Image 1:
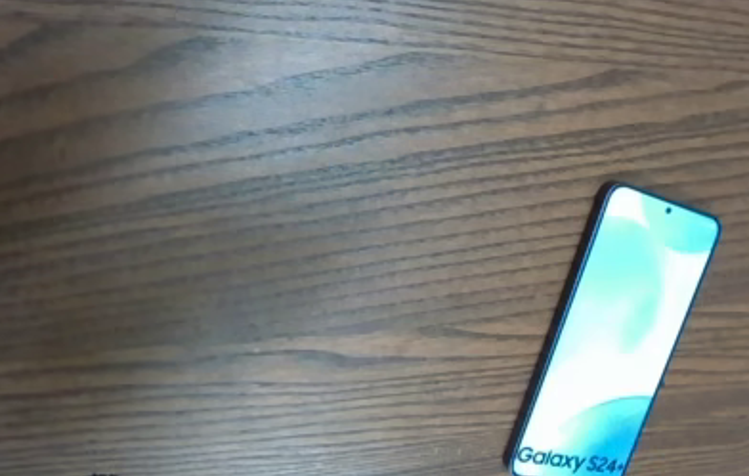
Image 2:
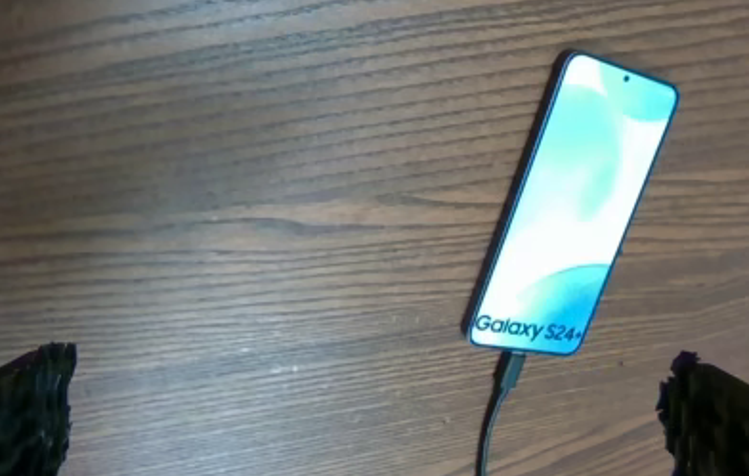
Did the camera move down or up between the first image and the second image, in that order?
Down
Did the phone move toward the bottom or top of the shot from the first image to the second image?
Top
